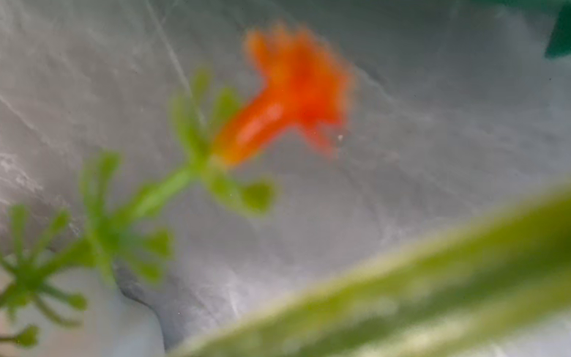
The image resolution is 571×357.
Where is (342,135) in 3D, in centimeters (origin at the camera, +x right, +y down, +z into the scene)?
(1.3, -1.0, 14.9)

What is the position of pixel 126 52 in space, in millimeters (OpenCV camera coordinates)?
(-45, -33, 140)

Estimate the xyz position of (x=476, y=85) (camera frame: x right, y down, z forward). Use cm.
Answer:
(4.5, -2.0, 15.3)

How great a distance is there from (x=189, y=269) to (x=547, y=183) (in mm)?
96

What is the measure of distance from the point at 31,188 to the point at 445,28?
0.12m

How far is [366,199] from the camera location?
151mm

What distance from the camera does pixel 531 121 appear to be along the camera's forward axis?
156mm

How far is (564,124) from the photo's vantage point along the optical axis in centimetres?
15.7

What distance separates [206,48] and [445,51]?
0.06 meters

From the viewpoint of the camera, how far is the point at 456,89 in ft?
0.50

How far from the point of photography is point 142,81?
0.14 metres

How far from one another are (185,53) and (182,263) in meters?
0.06

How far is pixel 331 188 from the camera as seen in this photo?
5.90 inches

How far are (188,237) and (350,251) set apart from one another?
4.6cm

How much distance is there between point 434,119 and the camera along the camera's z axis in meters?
0.15

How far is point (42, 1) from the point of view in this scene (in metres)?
0.14

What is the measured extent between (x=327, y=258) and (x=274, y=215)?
0.02 m

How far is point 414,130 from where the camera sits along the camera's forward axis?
0.15 m
